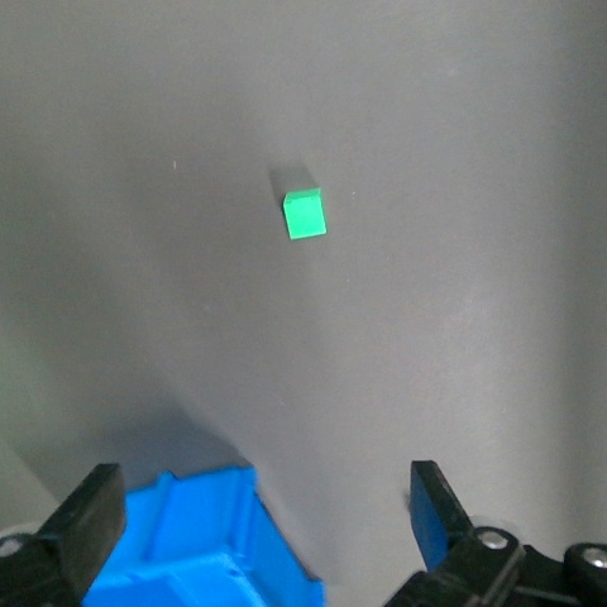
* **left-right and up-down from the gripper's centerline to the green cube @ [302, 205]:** 1.3 centimetres right, then 13.3 centimetres up
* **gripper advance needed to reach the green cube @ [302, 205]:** 30.7 centimetres
